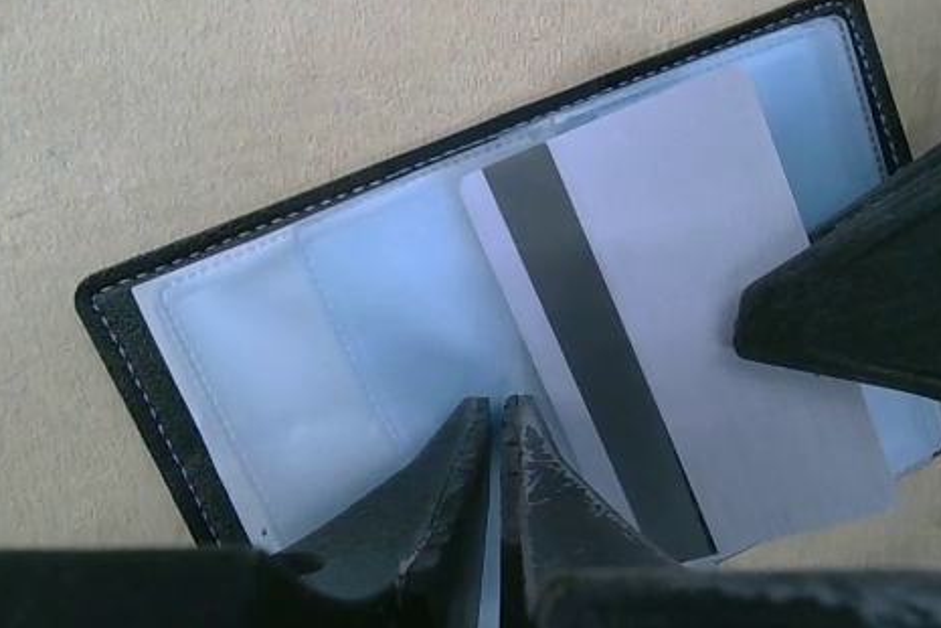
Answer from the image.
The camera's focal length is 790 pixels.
Relative to my fingers, the card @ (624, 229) is on my right.
Along the gripper's pointing direction, the card lies ahead of the fingertips by 0.025 meters.
